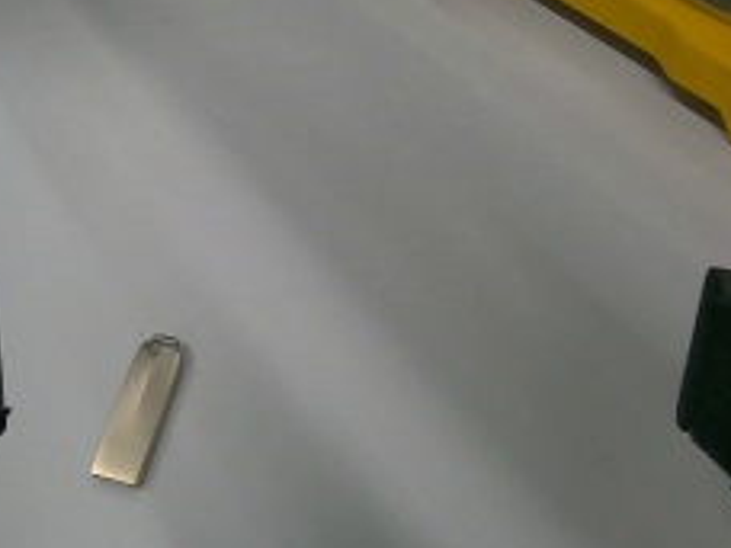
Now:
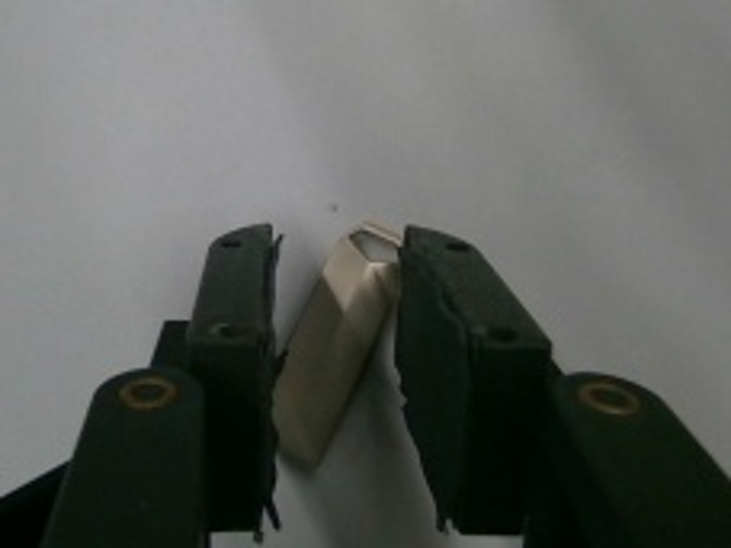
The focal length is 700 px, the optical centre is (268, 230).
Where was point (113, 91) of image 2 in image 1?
[4, 289]
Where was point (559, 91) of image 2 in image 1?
[272, 233]
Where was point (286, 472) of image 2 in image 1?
[122, 490]
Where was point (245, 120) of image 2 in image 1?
[85, 289]
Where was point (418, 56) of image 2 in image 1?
[187, 231]
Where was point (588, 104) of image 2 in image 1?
[290, 236]
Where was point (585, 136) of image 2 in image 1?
[289, 255]
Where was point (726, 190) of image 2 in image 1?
[375, 267]
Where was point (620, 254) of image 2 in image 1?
[316, 317]
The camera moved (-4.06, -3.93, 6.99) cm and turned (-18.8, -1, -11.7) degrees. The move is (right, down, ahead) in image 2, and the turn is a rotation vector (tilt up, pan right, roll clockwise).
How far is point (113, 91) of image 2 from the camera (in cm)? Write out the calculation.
In image 1: (4, 289)
Lens distortion: small
Without the rotation = (4, 289) rotated by (18.8, 1, 11.7) degrees = (25, 1)
Disparity in y = 1 - 91 = -90 px
Pixels from centre = 1 - 230 = -229 px
Depth = (focal length * move down - pixels from centre * move ahead) / disparity = (700 * (-3.93) - (-229) * 6.99) / (-90) = (-2751 - (-1600.71)) / (-90) = -1150.29 / (-90) = 12.8 cm
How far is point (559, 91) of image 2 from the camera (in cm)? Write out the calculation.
In image 1: (272, 233)
Lens distortion: small
Without the rotation = (272, 233) rotated by (18.8, 1, 11.7) degrees = (309, -1)
Disparity in x = 309 - 559 = -250 px
Pixels from centre = 309 - 268 = 41 px
Depth = (focal length * move right - pixels from centre * move ahead) / disparity = (700 * (-4.06) - 41 * 6.99) / (-250) = (-2842 - 286.59) / (-250) = -3128.59 / (-250) = 12.5 cm
